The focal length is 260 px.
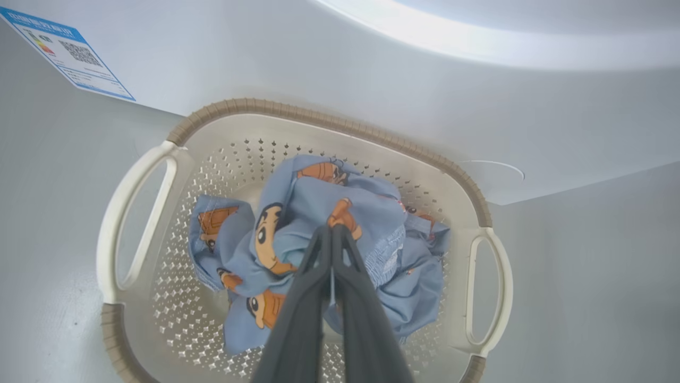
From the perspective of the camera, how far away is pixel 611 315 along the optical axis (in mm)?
411

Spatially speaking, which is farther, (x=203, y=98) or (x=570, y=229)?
(x=570, y=229)

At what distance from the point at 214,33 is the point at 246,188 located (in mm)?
161

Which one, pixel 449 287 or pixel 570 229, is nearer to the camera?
pixel 449 287

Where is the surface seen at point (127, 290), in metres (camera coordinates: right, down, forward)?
(-0.137, 0.069, 0.167)

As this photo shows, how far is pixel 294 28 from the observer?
0.523ft

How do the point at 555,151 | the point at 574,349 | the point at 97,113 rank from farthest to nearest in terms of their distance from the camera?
the point at 574,349, the point at 97,113, the point at 555,151

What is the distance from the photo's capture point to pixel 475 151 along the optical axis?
266 mm

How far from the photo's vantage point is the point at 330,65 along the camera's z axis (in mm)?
184

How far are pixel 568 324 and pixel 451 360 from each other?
31.0 cm

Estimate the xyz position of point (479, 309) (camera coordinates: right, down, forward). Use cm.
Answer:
(19.4, 17.5, 36.2)

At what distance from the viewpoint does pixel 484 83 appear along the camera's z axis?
17.5cm

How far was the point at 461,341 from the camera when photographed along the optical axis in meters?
0.219

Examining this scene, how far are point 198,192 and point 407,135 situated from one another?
0.198 m

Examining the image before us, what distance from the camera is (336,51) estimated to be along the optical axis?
0.560ft

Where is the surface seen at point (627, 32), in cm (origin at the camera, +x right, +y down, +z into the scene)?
(15.4, -8.1, 13.2)

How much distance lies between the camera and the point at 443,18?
0.150m

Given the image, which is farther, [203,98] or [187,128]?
[203,98]

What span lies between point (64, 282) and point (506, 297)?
411 millimetres

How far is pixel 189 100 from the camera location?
261 mm

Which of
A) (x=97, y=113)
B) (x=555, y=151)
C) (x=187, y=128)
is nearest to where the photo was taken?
(x=187, y=128)

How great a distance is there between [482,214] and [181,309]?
0.896 ft

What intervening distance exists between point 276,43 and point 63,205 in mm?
293
